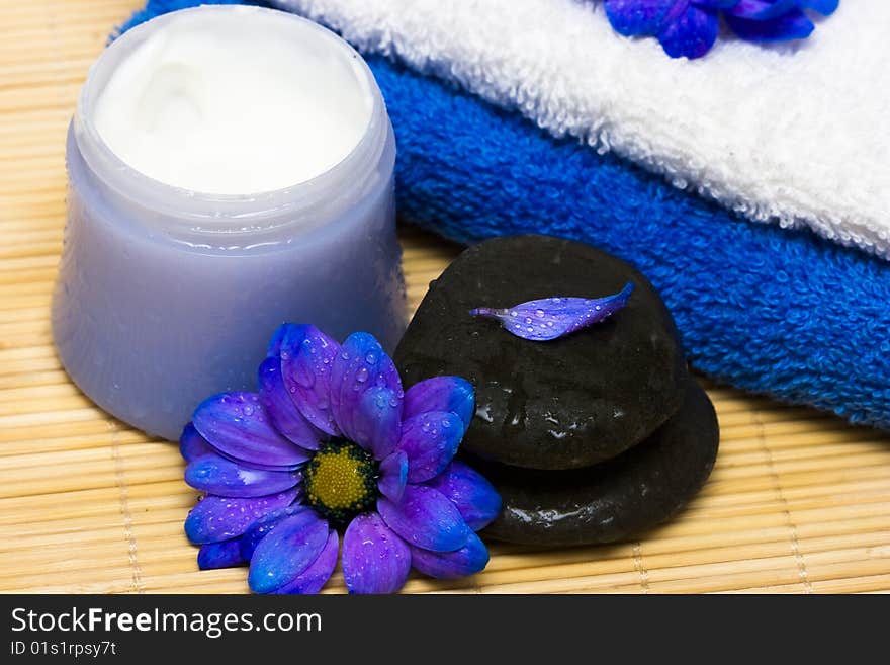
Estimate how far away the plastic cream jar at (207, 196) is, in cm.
45.4
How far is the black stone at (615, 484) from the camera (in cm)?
44.4
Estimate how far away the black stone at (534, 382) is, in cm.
43.5
